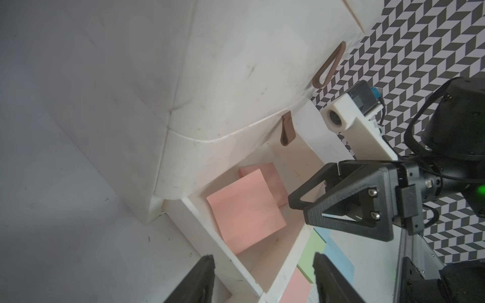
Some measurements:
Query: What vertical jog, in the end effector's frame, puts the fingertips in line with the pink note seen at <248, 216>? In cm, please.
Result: Go 8.1 centimeters down.
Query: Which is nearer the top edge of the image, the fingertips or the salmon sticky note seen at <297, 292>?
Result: The fingertips are closer to the top edge than the salmon sticky note seen at <297, 292>.
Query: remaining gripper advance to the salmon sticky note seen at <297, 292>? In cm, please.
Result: Something like 7.6 centimeters.
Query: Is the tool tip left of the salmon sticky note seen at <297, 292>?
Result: yes
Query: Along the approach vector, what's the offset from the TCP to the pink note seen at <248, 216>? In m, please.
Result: 0.114 meters.
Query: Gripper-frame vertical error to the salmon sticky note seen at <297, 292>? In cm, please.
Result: Go 17.9 centimeters down.
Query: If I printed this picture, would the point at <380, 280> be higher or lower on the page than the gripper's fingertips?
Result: The point at <380, 280> is lower in the picture.
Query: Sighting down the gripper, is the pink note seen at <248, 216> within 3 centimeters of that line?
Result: no
